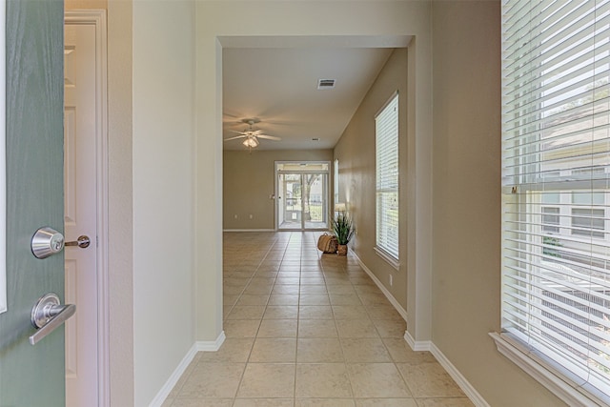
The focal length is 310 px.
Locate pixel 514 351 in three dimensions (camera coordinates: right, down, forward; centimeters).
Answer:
(91, 64, 136)

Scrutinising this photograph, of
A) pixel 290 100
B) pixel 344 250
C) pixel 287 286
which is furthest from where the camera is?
pixel 344 250

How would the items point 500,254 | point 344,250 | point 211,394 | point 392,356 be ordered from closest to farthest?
point 500,254
point 211,394
point 392,356
point 344,250

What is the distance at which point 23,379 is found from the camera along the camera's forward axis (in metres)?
0.58

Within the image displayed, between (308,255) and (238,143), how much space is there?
13.4ft

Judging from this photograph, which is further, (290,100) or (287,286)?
(290,100)

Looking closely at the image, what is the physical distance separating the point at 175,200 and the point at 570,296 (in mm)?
1965

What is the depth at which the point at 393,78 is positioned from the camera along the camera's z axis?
3150 mm

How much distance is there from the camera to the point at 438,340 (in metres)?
2.14

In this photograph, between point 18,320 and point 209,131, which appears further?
point 209,131

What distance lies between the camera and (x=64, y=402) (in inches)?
28.7

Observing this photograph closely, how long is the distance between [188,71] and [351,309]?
252 cm

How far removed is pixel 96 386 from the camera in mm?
1571

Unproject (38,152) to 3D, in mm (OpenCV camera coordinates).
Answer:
(-523, -99, 612)

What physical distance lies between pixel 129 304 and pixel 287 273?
3268 mm

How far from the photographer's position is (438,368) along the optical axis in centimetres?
204

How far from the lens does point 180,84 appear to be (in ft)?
6.51

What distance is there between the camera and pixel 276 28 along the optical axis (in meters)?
2.25

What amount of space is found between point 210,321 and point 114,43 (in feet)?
5.98

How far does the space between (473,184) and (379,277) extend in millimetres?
2339

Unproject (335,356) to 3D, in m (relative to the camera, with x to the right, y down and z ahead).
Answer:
(0.22, 1.08, 2.21)

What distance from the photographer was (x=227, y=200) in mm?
10156

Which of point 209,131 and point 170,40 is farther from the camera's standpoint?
point 209,131
